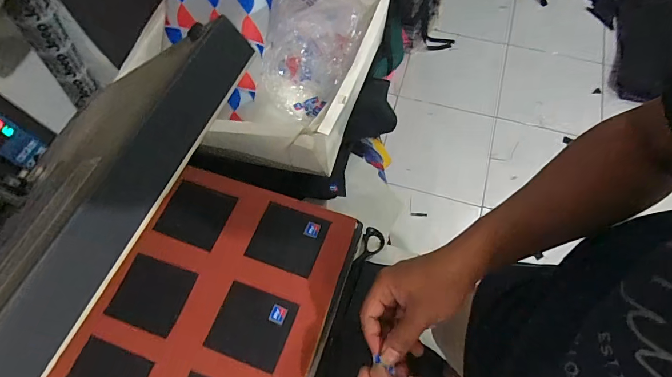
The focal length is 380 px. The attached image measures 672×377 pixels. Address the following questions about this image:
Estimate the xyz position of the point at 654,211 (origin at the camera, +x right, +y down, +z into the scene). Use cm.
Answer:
(31.0, 2.2, 36.7)

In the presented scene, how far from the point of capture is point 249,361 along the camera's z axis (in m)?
0.48

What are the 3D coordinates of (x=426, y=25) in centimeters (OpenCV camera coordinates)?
(38.8, -70.0, 161.9)

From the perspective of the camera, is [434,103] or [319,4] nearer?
[319,4]

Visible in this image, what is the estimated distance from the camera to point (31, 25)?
0.54 meters

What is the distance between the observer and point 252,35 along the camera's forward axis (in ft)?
2.17

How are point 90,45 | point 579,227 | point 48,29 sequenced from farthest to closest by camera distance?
point 90,45
point 48,29
point 579,227

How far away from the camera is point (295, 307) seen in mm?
507

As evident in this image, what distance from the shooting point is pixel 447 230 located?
1317 millimetres

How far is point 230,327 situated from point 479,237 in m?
0.34

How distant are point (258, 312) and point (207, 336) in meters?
0.07

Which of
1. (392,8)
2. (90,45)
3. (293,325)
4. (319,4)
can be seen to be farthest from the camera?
(392,8)

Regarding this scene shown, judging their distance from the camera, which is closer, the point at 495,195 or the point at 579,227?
the point at 579,227

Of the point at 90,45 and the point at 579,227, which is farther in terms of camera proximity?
the point at 90,45

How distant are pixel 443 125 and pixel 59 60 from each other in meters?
1.26

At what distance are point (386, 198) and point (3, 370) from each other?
76.1 centimetres

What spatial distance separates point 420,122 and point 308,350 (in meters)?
1.17

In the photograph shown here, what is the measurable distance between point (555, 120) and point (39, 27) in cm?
162.9

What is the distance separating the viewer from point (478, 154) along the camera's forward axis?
1470 mm

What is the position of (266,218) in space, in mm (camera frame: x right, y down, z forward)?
(-104, 45, 557)

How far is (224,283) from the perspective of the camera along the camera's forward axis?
1.691ft

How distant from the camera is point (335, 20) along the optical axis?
2.827 feet

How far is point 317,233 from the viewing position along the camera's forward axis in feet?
1.80
